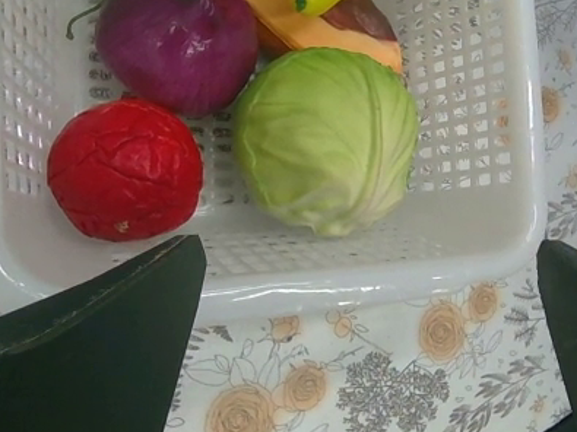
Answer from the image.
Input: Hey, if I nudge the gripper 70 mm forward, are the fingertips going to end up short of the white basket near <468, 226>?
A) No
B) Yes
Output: B
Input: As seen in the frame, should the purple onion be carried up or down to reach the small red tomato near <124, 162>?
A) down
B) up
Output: A
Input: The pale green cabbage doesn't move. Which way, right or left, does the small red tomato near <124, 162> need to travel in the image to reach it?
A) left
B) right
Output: B
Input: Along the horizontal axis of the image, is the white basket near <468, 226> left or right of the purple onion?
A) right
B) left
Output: A
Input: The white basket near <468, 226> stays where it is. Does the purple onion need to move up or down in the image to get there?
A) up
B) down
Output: B
